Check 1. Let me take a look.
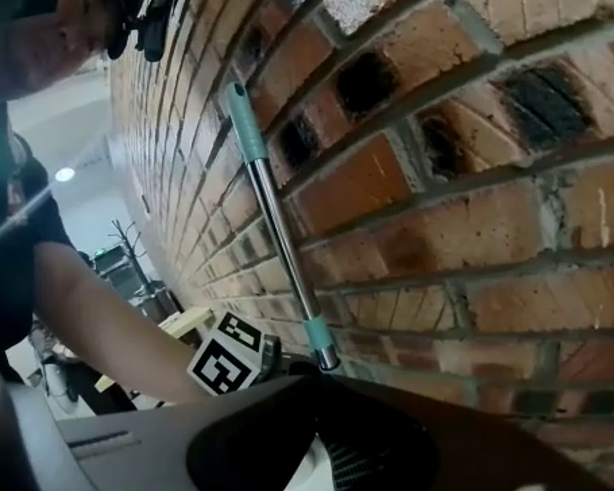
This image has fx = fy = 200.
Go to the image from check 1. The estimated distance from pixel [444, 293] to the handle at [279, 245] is 14.5 cm.
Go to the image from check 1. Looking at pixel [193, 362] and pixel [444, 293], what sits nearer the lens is pixel [444, 293].
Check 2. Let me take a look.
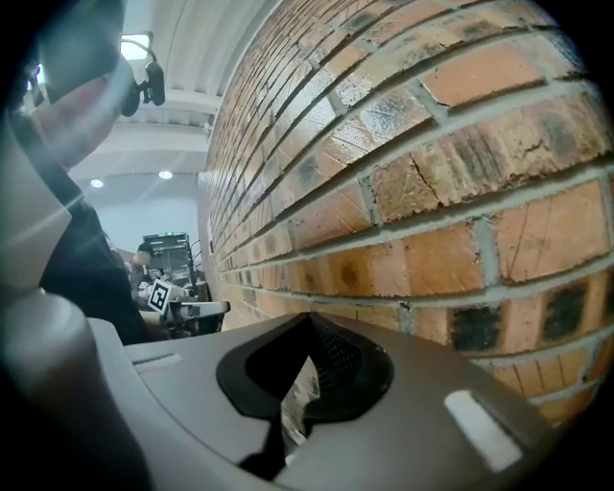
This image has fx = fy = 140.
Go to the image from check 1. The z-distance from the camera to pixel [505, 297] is 9.9 cm.
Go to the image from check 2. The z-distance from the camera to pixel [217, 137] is 72.1 cm.
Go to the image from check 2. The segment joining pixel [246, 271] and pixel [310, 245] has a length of 30.3 cm.
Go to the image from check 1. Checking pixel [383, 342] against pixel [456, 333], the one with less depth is pixel [456, 333].
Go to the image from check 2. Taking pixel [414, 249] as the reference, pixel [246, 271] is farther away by 30.9 cm.
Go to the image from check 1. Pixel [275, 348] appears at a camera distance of 23.1 cm.
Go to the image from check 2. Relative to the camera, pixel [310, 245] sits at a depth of 18.0 cm.
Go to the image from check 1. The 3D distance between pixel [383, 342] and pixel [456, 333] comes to 8.0 cm.
